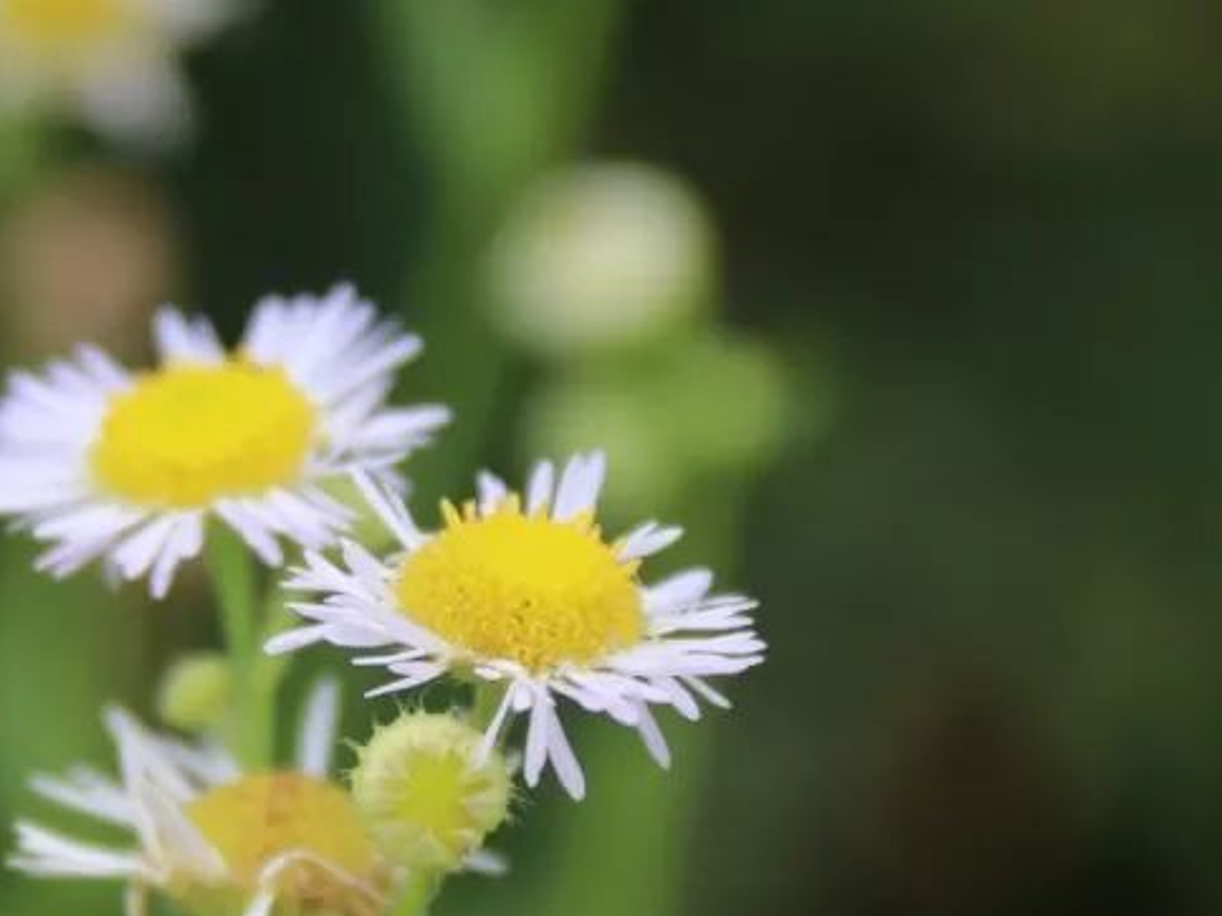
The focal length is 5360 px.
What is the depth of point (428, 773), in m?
0.17
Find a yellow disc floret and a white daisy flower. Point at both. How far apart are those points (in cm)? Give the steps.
Yellow disc floret: pixel (522, 590), depth ≈ 16.9 cm
White daisy flower: pixel (530, 613), depth ≈ 16.9 cm
Gap in the image plane ≈ 0.1 cm
Depth gap = 16.9 - 16.9 = 0.0 cm
Total distance = sqrt(gap in the image plane^2 + depth gap^2) = sqrt(0.1^2 + 0.0^2) = 0.1 cm
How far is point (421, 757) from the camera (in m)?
0.17
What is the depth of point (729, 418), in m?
0.25
